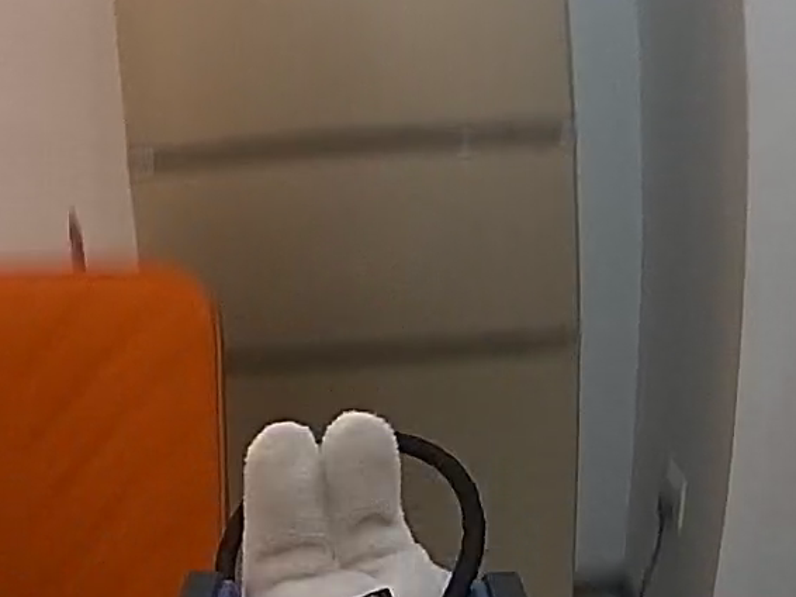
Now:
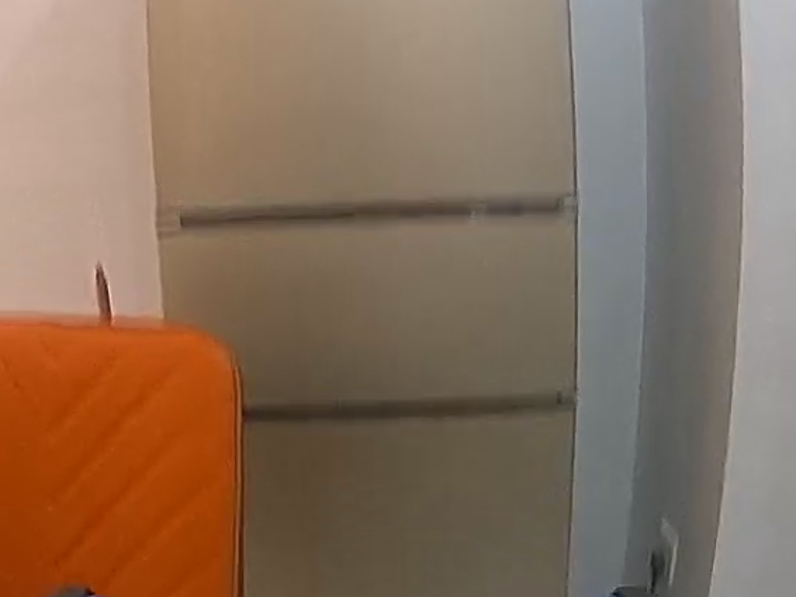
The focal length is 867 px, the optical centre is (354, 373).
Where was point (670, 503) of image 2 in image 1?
[676, 445]
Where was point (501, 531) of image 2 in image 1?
[505, 479]
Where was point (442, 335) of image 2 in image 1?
[436, 273]
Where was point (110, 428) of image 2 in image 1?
[79, 382]
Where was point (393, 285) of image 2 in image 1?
[382, 221]
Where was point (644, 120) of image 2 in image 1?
[637, 49]
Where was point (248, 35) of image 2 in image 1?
out of view
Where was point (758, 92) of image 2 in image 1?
[760, 13]
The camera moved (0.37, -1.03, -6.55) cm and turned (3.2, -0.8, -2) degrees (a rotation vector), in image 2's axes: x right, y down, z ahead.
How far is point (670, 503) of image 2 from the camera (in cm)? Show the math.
Match in image 1: (676, 445)
Lens distortion: too large to triangulate
Estimated depth ≈ 143.6 cm
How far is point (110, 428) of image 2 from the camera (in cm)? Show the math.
Match in image 1: (79, 382)
Lens distortion: too large to triangulate
Estimated depth ≈ 66.7 cm
